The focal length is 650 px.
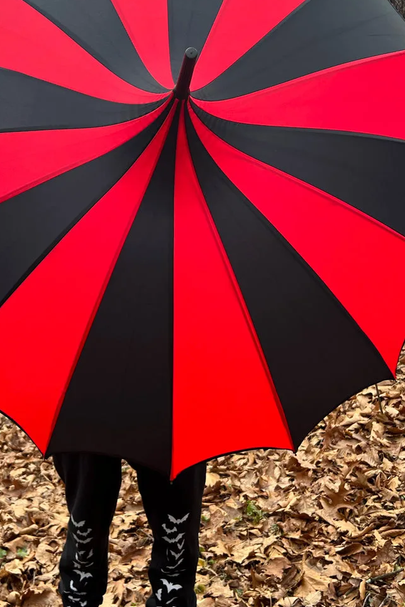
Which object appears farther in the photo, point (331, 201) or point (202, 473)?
point (202, 473)

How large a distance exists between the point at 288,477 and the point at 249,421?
2.57 metres

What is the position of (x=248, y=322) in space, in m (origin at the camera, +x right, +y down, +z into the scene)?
(0.11, 0.05, 1.66)

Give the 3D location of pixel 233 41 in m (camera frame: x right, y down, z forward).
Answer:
(0.08, -0.72, 1.77)

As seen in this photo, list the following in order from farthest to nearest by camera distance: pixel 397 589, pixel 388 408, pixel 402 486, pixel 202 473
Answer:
pixel 388 408, pixel 402 486, pixel 397 589, pixel 202 473

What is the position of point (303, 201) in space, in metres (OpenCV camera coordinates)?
(0.26, -0.27, 1.71)

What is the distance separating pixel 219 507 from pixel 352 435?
980mm

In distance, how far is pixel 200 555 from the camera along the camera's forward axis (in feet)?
11.7

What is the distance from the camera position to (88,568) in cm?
259

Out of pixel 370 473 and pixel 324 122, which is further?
pixel 370 473

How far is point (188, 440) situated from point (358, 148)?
0.90 m

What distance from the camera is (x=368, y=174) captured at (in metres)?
1.78

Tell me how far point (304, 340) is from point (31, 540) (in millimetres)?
3046

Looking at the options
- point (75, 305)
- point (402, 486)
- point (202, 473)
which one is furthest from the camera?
point (402, 486)

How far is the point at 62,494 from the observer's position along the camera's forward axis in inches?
183

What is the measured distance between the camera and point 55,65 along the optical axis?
1734mm

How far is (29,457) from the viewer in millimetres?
5361

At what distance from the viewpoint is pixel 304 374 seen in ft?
5.61

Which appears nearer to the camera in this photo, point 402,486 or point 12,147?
point 12,147

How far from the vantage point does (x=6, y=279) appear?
161 cm

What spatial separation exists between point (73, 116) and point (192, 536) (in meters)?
1.58

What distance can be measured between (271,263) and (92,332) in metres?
0.49

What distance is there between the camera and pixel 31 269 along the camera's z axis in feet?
5.27
